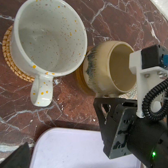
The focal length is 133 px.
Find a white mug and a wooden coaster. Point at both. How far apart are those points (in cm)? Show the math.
White mug: pixel (48, 36), depth ≈ 24.0 cm
Wooden coaster: pixel (81, 84), depth ≈ 28.2 cm
Difference in the image plane ≈ 9.9 cm
Depth difference = 28.2 - 24.0 = 4.2 cm
Total distance = sqrt(difference in the image plane^2 + depth difference^2) = sqrt(9.9^2 + 4.2^2) = 10.8 cm
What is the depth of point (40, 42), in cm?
23.1
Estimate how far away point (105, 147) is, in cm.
17.3
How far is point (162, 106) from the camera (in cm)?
16.5
